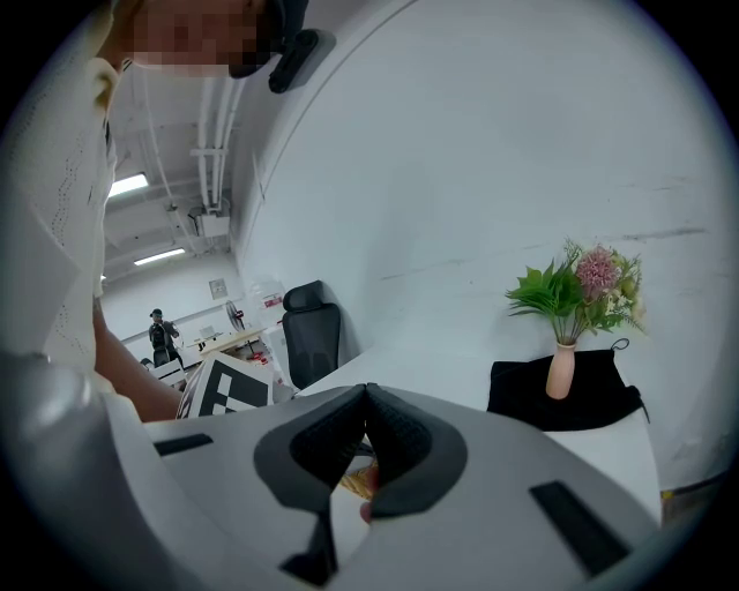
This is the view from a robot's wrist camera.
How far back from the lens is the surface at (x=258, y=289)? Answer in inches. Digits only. 54.5
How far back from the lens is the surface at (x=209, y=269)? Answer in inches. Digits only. 134.5
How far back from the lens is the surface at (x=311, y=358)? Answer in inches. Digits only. 38.7
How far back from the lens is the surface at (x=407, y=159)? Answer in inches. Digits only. 18.0
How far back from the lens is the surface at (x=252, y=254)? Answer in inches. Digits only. 85.3
